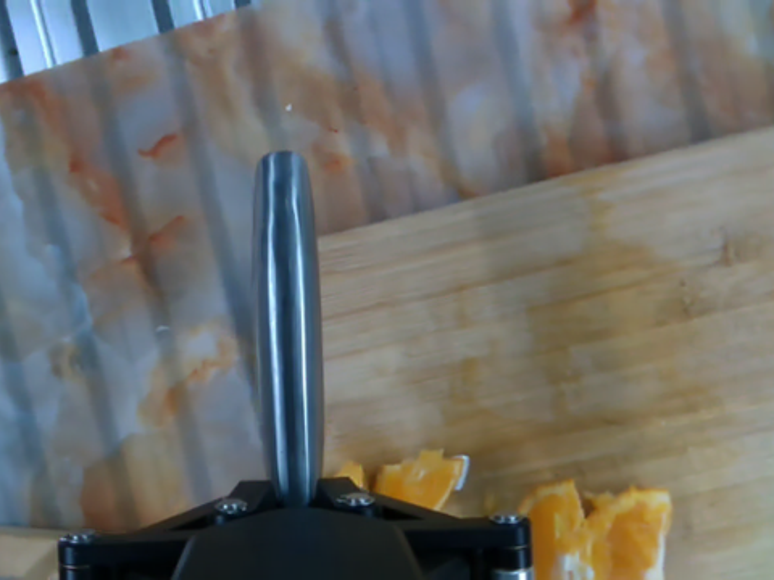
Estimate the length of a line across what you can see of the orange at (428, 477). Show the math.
Physical size ≈ 3.3 cm
Edge pixels: (386, 465), (457, 486)
Apparent size = √((457 - 386)² + (486 - 465)²) = 74 px
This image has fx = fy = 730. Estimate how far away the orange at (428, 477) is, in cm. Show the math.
Distance = focal length × physical size / apparent size = 730 × 3.3 / 74 = 32.6 cm
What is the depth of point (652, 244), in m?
0.34
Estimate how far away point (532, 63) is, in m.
0.36
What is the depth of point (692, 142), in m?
0.36
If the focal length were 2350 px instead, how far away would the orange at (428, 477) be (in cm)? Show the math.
Distance = focal length × physical size / apparent size = 2350 × 3.3 / 74 = 104.8 cm
